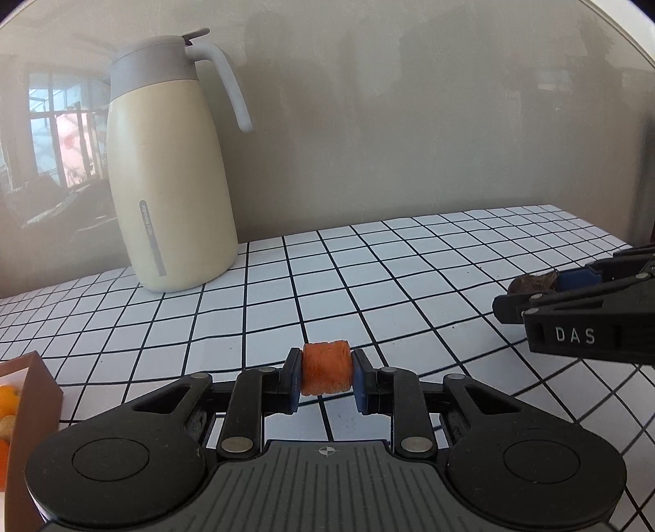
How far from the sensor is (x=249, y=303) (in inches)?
10.88

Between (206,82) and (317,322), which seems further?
(206,82)

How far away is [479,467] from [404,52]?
481 mm

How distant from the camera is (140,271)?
0.290 metres

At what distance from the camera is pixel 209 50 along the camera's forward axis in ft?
0.720

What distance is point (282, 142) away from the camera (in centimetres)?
38.0

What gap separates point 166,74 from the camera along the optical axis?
0.212 metres

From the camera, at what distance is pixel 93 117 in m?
0.295

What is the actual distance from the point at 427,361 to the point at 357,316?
7.1 cm

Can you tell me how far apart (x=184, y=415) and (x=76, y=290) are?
0.414 meters

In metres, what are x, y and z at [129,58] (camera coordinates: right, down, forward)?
(-0.190, -0.216, 0.187)

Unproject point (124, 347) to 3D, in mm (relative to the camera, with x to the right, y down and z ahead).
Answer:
(-182, 57, 226)

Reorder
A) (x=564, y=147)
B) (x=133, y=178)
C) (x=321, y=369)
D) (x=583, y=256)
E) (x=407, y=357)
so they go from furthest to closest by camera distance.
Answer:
1. (x=564, y=147)
2. (x=583, y=256)
3. (x=133, y=178)
4. (x=407, y=357)
5. (x=321, y=369)

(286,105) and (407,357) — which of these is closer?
(407,357)

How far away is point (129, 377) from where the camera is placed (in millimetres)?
195

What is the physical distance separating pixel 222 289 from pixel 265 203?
0.165 meters

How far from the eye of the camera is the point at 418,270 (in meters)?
0.301

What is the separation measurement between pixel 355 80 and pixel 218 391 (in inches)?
16.44

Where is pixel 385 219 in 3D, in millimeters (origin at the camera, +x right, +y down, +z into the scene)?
(89, -98, 459)

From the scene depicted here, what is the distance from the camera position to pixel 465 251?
13.09 inches

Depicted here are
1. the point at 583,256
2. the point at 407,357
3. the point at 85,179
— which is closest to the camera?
the point at 407,357

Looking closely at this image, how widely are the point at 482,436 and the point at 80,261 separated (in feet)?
1.819

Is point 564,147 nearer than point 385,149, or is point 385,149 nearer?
point 385,149
